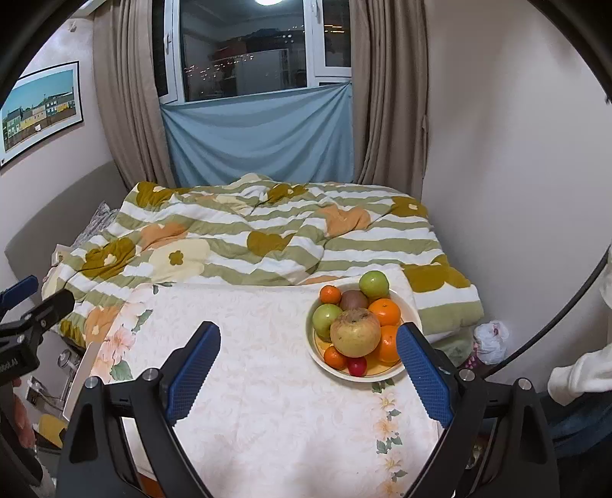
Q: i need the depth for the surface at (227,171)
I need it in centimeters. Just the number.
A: 153.5
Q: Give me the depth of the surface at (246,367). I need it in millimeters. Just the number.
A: 347
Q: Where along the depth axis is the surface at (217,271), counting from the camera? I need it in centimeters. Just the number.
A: 79.7
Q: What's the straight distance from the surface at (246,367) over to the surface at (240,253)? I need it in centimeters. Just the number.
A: 57.1
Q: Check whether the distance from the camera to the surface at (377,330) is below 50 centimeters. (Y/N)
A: Y
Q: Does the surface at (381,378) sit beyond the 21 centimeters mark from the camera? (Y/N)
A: Y
